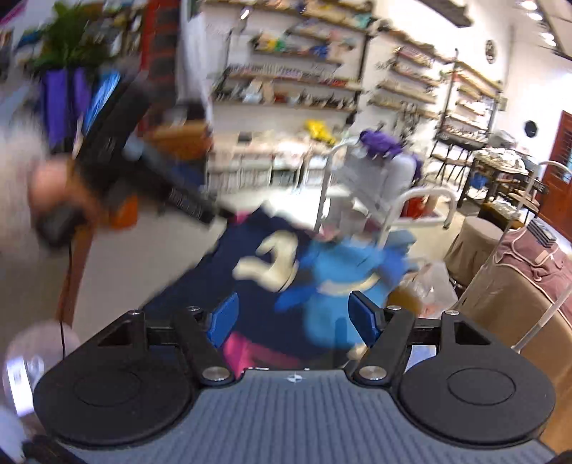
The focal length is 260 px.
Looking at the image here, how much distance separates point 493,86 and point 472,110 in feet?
2.951

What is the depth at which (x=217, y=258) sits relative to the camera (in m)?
0.289

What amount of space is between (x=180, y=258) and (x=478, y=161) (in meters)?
3.334

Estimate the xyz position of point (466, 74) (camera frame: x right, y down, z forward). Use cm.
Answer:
(291.1, -258.2, 311.5)

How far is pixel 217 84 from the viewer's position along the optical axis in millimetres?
2142

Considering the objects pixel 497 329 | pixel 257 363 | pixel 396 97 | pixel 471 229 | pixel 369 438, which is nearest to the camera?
pixel 369 438

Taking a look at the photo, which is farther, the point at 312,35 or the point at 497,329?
the point at 312,35

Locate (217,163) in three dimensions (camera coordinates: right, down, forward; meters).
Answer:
(-0.639, -0.607, 2.274)

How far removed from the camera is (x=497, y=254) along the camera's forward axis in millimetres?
924

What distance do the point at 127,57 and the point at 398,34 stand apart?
305.4 centimetres

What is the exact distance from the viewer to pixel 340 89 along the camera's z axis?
8.910 feet

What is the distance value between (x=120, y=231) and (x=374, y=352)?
208.5 cm

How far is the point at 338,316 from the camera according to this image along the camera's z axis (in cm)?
21.7

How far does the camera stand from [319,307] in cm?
22.9

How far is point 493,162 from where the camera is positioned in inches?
93.28

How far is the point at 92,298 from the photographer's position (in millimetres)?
1172

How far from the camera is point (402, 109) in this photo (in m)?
3.137

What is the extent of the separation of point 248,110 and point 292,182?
867 mm

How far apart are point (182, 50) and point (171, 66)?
172 mm

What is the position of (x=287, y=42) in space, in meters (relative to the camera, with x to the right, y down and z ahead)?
(-0.012, -1.895, 2.197)

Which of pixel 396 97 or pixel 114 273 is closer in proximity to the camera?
pixel 114 273

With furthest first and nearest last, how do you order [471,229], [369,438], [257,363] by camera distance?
[471,229] > [257,363] > [369,438]

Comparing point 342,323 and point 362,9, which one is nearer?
point 342,323
